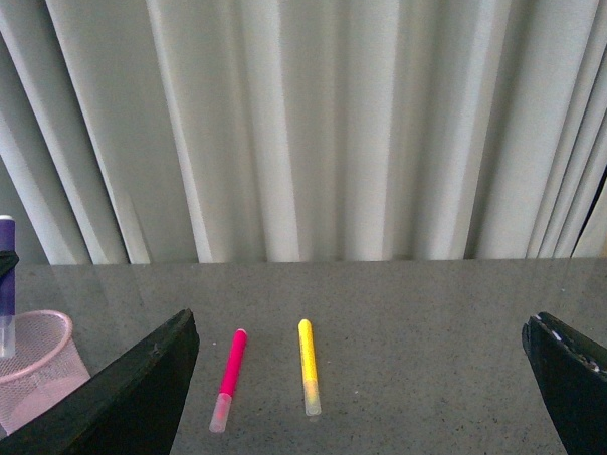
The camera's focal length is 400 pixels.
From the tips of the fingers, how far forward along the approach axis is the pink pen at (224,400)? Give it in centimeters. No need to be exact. 20 cm
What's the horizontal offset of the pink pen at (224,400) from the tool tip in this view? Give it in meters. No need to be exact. 0.11 m to the left
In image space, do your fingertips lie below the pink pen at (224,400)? no
